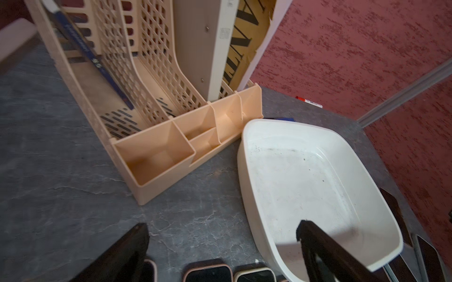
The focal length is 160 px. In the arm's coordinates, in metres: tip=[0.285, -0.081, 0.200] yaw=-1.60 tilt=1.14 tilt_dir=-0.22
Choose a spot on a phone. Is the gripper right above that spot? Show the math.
Phone: pixel (219, 272)
Going straight down, the gripper lands at: (175, 250)
Offset right in the picture ≈ 0.067 m
Offset up in the picture ≈ -0.026 m
Picture right, in the arm's axes = (cos(yaw), sin(yaw)) = (cos(-1.60), sin(-1.60)) = (-0.029, -1.000)
Picture up, in the arm's axes = (-sin(yaw), cos(yaw)) = (1.000, -0.029)
Move = offset right · picture right + offset up · picture up = 0.067 · (-0.029, -1.000) + (-0.026) · (1.000, -0.029) = (-0.028, -0.066) m
New position = tip + move = (0.285, -0.081) + (-0.028, -0.066) = (0.257, -0.147) m
Distance to move = √((-0.028)² + (-0.066)²) = 0.072 m
Lined up (within 0.02 m)? 0.072 ≥ 0.02, so no
